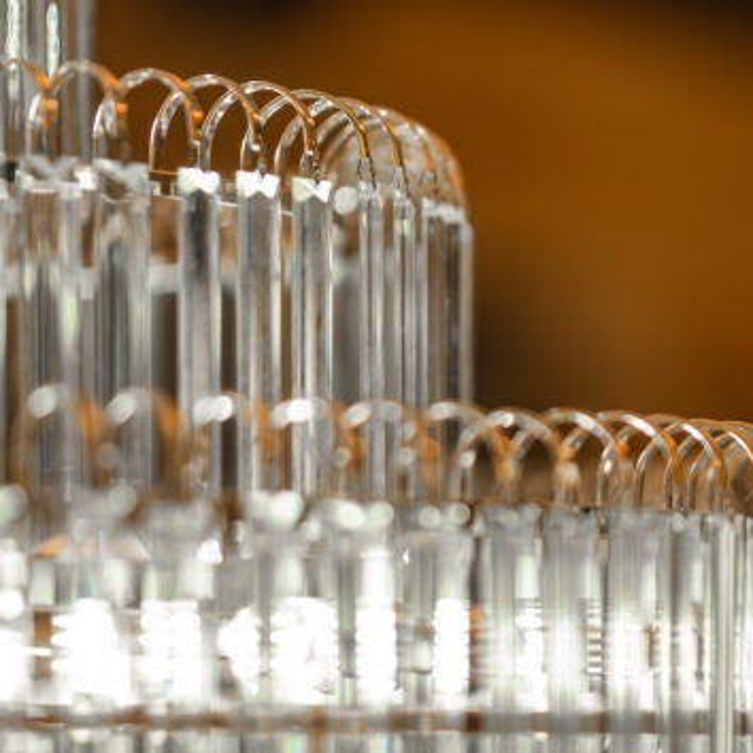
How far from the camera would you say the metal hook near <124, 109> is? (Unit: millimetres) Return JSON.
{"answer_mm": 913}

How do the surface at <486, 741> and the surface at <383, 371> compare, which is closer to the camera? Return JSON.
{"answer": "surface at <486, 741>"}

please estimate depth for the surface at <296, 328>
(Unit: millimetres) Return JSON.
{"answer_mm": 963}

